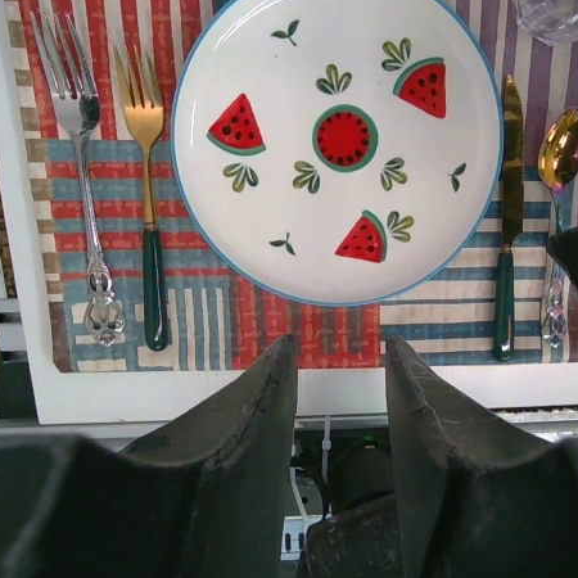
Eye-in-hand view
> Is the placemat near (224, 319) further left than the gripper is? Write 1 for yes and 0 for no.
1
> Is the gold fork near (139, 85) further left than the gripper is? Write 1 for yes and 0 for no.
1
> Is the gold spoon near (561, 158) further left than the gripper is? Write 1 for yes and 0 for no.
0
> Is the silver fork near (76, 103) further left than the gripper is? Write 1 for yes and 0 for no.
1
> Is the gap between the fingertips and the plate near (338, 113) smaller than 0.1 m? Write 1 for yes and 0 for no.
0
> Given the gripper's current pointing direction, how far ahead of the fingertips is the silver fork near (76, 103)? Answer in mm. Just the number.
201
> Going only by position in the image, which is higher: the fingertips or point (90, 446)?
the fingertips
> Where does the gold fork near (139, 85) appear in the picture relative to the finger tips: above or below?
above
